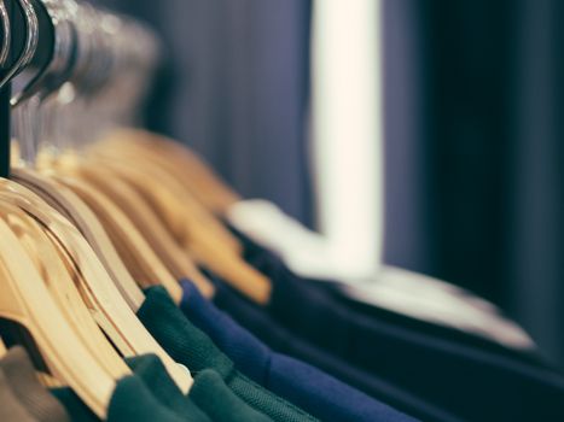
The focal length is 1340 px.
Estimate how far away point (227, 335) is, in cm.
71.1
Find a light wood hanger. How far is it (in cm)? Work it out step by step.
Position in the image: (196, 233)
Edges: (104, 160), (267, 302)
Span in pixels = sqrt((267 - 104)^2 + (302 - 160)^2) = 216 px
Real span: about 15.0 cm
Distance = focal length * real span / span in pixels = 1340 * 15.0 / 216 = 93.1 cm
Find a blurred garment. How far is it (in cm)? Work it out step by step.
Position in the image: (382, 285)
Edges: (227, 215), (534, 347)
Span in pixels = sqrt((534 - 227)^2 + (347 - 215)^2) = 334 px
Real span: about 25.4 cm
Distance = focal length * real span / span in pixels = 1340 * 25.4 / 334 = 101.9 cm
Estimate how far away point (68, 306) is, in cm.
66.0
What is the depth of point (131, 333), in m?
0.662
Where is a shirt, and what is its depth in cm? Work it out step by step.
Position in the image: (428, 320)
Edges: (232, 230), (531, 341)
Span in pixels = sqrt((531 - 232)^2 + (341 - 230)^2) = 319 px
Real span: about 22.3 cm
Distance = focal length * real span / span in pixels = 1340 * 22.3 / 319 = 93.7 cm
